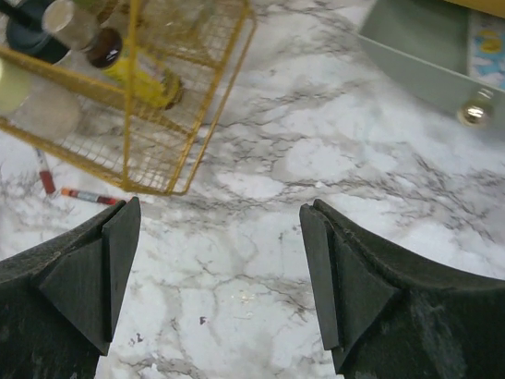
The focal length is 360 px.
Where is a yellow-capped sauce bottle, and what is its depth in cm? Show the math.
Position in the image: (156, 87)
Opposite edges: (47, 7), (178, 100)
Size in pixels = √((178 - 47)² + (100 - 7)²) = 161 px
Actual size ≈ 14.8 cm
Depth = focal length × actual size / size in pixels = 360 × 14.8 / 161 = 33.1 cm
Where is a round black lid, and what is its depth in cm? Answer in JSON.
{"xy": [27, 37], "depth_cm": 32.3}
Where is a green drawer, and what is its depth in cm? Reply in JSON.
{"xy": [413, 32], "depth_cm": 31.9}
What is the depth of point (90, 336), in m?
0.096
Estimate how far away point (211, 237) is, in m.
0.392
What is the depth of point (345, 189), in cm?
35.8
